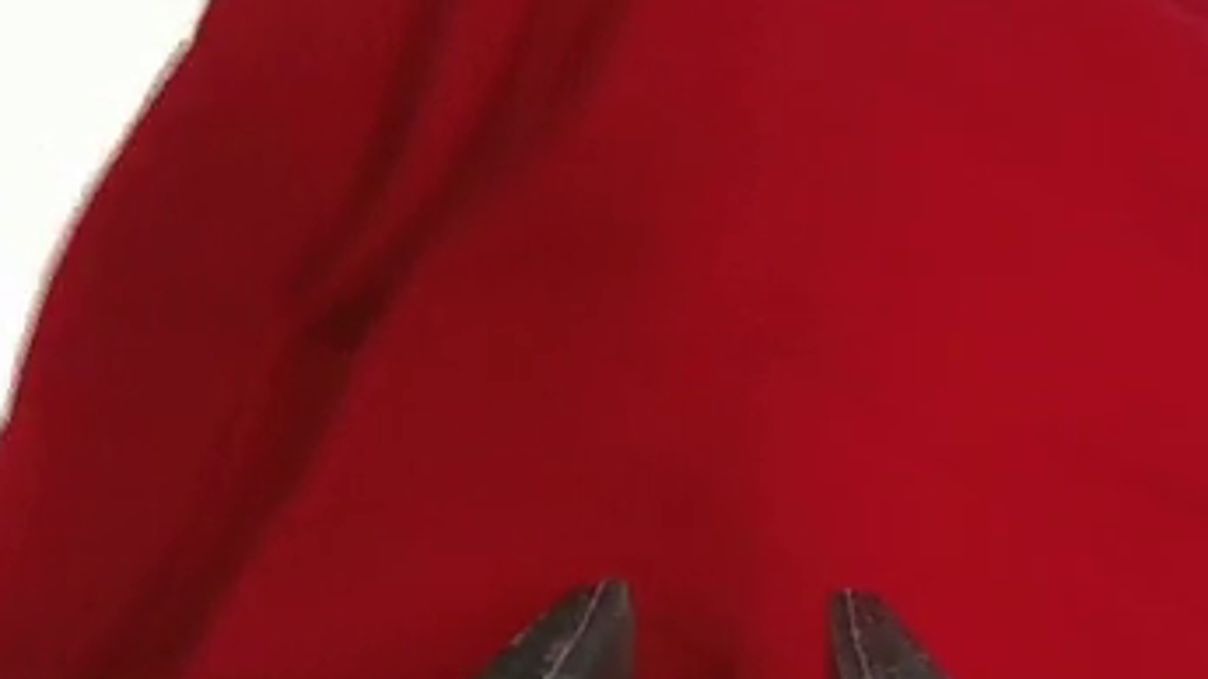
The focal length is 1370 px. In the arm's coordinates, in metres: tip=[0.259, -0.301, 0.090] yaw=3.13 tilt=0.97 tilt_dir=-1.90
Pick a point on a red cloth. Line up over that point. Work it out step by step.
Red cloth: pixel (709, 166)
Going straight down, the gripper lands at: (630, 592)
Gap right in the image ≈ 0.011 m
Gap up in the image ≈ 0.056 m
Image right, in the arm's axes = (cos(yaw), sin(yaw)) = (cos(3.13), sin(3.13)) = (-1.000, 0.012)
Image up, in the arm's axes = (-sin(yaw), cos(yaw)) = (-0.012, -1.000)
Move = gap right × image right + gap up × image up = 0.011 × (-1.000, 0.012) + 0.056 × (-0.012, -1.000) = (-0.012, -0.056) m
New position = tip + move = (0.259, -0.301) + (-0.012, -0.056) = (0.247, -0.357) m
Length of the move = √((-0.012)² + (-0.056)²) = 0.057 m
Lined up already (within 0.02 m)? 0.057 ≥ 0.02, so no
